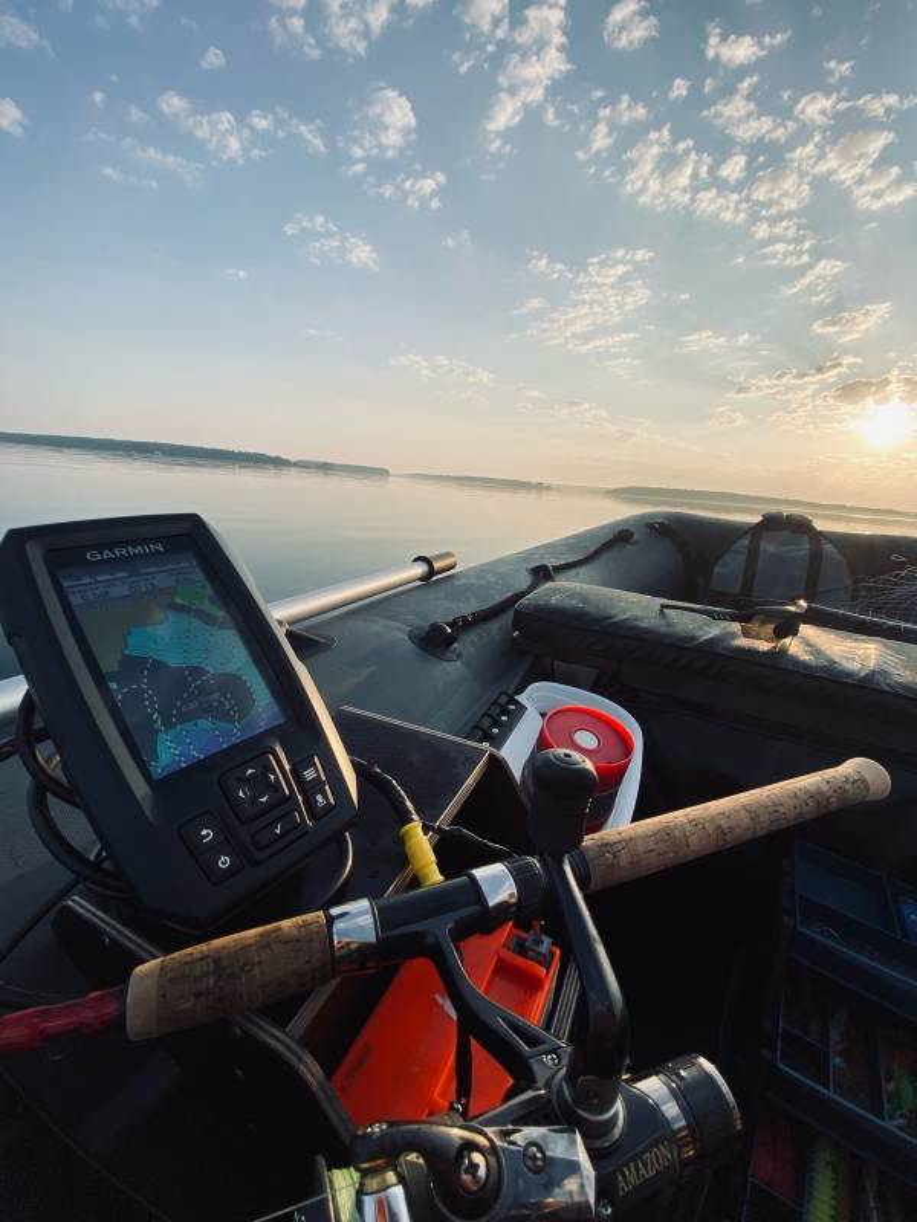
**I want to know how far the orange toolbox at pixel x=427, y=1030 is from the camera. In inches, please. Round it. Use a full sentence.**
The z-distance from the camera to the orange toolbox at pixel x=427, y=1030 is 12 in.

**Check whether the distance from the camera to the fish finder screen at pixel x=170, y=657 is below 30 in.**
yep

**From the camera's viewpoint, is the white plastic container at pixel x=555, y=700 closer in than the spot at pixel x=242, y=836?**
nope

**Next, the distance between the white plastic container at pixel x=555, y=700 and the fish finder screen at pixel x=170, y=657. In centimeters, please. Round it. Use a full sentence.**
Measured in 3D, the distance from the white plastic container at pixel x=555, y=700 to the fish finder screen at pixel x=170, y=657 is 43 cm.

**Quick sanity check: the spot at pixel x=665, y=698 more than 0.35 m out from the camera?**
yep

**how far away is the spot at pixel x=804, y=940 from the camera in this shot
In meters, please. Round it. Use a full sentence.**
The spot at pixel x=804, y=940 lies at roughly 0.51 m from the camera.

